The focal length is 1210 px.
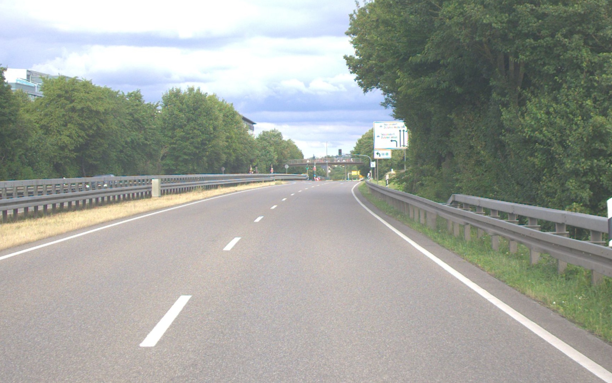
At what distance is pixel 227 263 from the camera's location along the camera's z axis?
19.0 m

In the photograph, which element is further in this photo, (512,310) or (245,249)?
(245,249)

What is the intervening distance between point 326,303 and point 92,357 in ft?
14.1

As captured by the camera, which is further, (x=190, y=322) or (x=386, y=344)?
(x=190, y=322)

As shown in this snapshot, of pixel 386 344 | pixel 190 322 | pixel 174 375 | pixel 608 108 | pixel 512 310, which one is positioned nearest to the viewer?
pixel 174 375

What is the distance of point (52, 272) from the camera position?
56.0 ft

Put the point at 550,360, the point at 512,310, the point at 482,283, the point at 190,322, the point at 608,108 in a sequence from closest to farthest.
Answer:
the point at 550,360 → the point at 190,322 → the point at 512,310 → the point at 482,283 → the point at 608,108

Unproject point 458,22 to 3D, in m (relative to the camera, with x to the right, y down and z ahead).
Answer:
(3.53, -3.91, 28.17)

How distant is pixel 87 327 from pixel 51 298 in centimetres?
250

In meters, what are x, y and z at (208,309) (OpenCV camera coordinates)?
(-1.03, 1.24, 12.88)

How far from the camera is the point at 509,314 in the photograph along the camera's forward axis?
12.6 meters

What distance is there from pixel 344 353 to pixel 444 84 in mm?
25154

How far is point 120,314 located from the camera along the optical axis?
12.4 metres

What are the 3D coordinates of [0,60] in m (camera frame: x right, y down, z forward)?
(-18.54, -7.91, 73.25)

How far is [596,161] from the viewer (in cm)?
2386

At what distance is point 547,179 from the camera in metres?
28.1

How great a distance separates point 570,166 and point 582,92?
1583 millimetres

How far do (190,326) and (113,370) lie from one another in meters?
2.40

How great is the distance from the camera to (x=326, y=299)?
1384 centimetres

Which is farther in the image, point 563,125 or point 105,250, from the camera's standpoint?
point 563,125

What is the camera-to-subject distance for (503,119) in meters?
32.8

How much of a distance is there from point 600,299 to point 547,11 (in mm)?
13946

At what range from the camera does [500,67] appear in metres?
32.7
